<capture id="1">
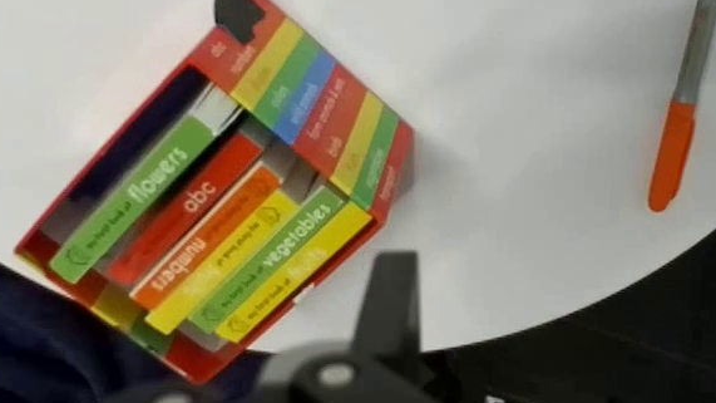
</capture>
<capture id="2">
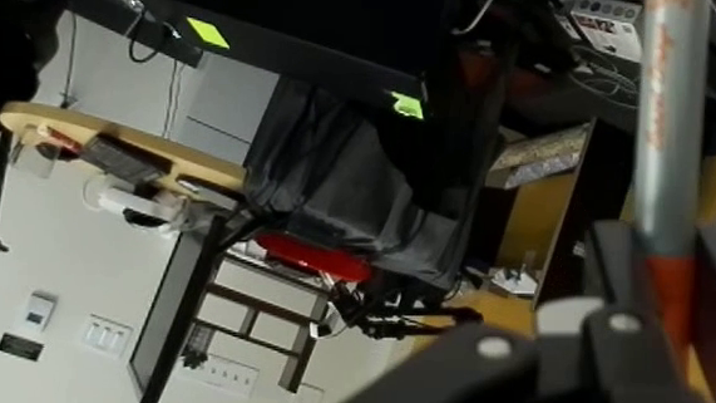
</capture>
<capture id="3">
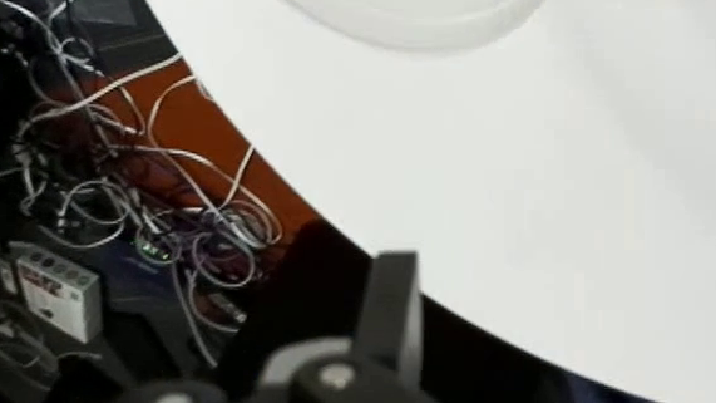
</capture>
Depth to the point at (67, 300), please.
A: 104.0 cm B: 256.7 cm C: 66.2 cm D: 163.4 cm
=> B: 256.7 cm
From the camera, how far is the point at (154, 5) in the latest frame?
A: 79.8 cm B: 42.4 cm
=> B: 42.4 cm
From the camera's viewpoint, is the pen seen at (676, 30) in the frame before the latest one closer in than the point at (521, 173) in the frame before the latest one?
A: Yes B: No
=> A: Yes
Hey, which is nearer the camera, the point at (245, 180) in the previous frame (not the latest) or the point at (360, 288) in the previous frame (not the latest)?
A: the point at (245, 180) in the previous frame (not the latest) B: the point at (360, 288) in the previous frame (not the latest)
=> A: the point at (245, 180) in the previous frame (not the latest)
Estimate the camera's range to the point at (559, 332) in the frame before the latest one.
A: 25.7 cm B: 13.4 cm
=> B: 13.4 cm
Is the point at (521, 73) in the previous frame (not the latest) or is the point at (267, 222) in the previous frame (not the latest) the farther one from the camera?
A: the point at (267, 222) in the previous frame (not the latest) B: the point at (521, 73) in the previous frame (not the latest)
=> B: the point at (521, 73) in the previous frame (not the latest)
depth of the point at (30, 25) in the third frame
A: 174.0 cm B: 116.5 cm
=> A: 174.0 cm
